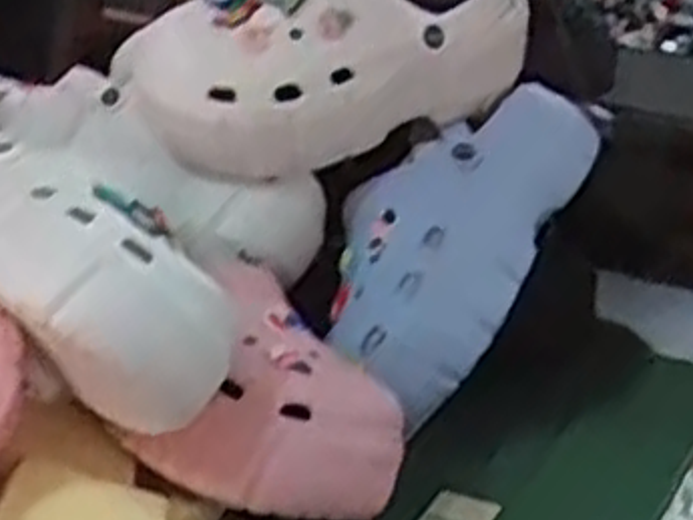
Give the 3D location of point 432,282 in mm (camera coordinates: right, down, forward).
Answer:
(53, 14, 783)

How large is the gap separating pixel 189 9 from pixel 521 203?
0.242 m

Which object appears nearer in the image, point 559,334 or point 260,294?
point 260,294

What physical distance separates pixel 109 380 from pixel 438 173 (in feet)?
0.915

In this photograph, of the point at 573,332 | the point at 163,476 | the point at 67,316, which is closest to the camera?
the point at 67,316

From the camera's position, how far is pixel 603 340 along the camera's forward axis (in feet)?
3.422

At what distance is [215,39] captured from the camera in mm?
757

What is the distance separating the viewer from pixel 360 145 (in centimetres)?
80.4

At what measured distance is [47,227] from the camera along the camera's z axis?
2.115 ft

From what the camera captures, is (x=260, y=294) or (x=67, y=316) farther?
(x=260, y=294)

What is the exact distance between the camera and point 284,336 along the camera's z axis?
0.735 metres

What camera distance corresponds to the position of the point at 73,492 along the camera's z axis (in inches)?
26.02

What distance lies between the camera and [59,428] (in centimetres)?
76.0

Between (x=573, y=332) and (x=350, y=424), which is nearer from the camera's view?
(x=350, y=424)

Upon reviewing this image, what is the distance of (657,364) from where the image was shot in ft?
3.407

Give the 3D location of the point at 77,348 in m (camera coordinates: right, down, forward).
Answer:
(-0.131, 0.043, 0.620)

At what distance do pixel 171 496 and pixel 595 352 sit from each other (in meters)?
0.474

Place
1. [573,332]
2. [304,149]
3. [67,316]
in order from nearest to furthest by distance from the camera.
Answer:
[67,316] → [304,149] → [573,332]

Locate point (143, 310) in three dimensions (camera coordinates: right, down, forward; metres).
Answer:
(-0.098, 0.024, 0.614)

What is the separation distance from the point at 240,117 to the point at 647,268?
0.613m

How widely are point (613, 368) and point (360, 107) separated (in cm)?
39.6

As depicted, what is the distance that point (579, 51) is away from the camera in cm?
115.8

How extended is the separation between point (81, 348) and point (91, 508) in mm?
95
